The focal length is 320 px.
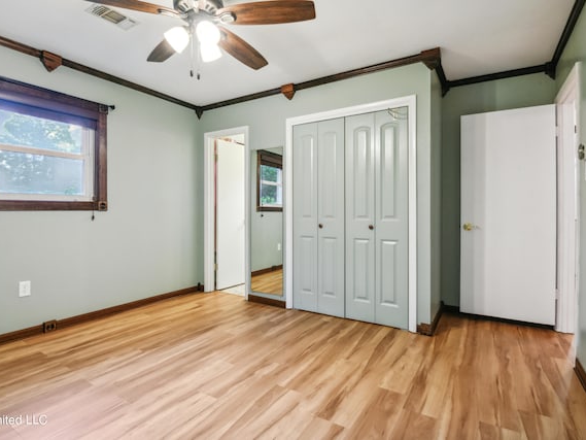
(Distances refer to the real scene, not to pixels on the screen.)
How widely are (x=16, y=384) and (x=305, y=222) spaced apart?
2.63 metres

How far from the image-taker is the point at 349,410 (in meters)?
1.76

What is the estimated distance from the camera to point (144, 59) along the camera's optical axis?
9.63 ft

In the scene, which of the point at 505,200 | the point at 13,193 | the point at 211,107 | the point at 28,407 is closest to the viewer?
the point at 28,407

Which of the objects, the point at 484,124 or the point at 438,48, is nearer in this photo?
the point at 438,48

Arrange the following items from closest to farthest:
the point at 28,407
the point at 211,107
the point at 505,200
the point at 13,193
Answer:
the point at 28,407 < the point at 13,193 < the point at 505,200 < the point at 211,107

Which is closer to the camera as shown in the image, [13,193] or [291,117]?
[13,193]

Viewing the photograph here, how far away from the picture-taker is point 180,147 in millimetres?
4094

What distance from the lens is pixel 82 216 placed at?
3.09 metres

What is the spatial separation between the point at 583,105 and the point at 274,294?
3.12m

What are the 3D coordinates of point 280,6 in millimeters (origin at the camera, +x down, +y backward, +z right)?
(-1134, -1687, -67)

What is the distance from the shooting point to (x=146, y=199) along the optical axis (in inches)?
145

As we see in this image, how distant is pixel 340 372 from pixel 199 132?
3502 millimetres

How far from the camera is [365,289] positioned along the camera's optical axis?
316 cm

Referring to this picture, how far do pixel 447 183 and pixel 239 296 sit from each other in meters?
2.83

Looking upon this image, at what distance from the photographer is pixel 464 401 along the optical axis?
6.10 feet

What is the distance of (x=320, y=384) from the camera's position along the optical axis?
2.02 m

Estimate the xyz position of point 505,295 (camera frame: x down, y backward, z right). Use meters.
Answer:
(0.74, -3.17, 2.08)

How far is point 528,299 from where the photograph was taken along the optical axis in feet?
10.1

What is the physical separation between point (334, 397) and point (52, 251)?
108 inches

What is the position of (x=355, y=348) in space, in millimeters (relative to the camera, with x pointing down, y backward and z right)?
(1031, -2557, 501)

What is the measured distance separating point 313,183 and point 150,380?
2.30 metres
